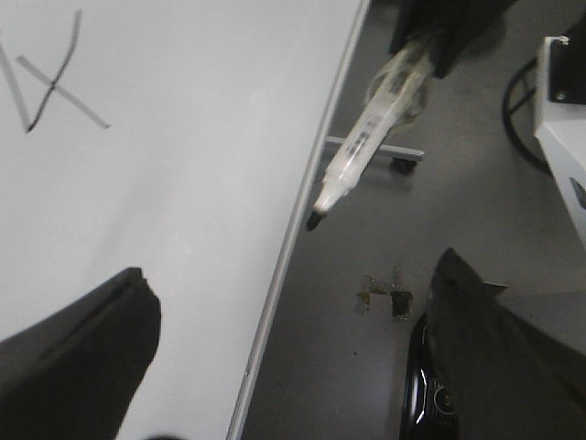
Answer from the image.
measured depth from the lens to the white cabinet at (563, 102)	0.426 m
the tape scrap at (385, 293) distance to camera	1.017 m
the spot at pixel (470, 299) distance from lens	0.097 m
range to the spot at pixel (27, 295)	0.305 m
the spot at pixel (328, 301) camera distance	1.016 m
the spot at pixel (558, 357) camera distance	0.075 m
